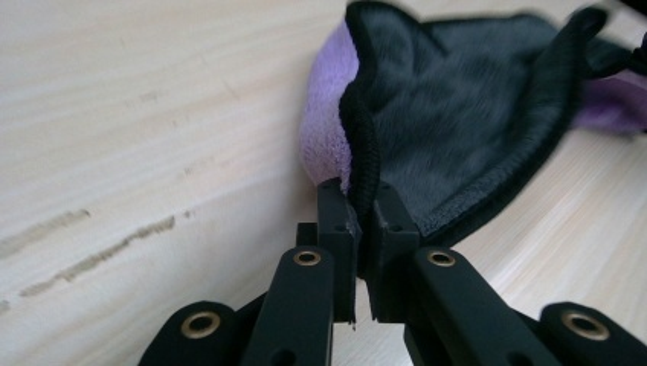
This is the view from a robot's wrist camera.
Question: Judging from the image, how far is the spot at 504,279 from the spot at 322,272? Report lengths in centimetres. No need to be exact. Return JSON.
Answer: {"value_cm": 15}

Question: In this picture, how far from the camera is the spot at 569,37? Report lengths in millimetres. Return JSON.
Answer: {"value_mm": 199}

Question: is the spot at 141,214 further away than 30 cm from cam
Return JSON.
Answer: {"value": false}

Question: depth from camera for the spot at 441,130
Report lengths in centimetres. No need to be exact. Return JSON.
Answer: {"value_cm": 20}

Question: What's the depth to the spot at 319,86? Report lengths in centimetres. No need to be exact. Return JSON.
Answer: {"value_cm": 17}

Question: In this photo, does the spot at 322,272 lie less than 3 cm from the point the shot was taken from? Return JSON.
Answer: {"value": false}

